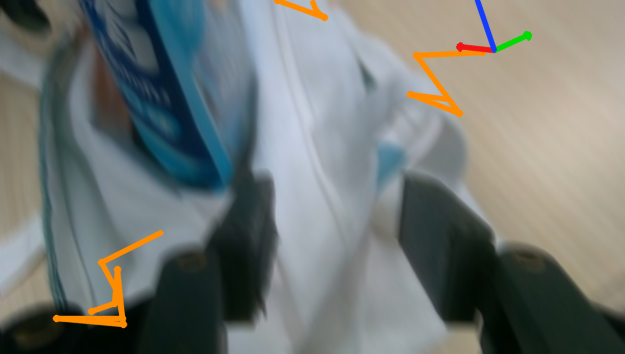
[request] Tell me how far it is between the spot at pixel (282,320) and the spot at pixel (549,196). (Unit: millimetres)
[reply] Roughly 197 millimetres in a straight line.
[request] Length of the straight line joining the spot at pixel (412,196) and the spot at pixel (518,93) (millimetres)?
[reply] Best guess: 236 millimetres.
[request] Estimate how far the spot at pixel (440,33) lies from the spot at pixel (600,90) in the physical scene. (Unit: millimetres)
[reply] Best guess: 137 millimetres.
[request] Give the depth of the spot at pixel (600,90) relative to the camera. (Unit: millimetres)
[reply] The spot at pixel (600,90) sits about 281 millimetres away.
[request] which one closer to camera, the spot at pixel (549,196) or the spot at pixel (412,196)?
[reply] Looks like the spot at pixel (412,196).
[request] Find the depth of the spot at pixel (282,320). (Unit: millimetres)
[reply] 180 millimetres or so.
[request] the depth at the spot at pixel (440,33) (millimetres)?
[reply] Estimated at 299 millimetres.
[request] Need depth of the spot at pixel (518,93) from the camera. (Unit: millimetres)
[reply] It's about 273 millimetres away.
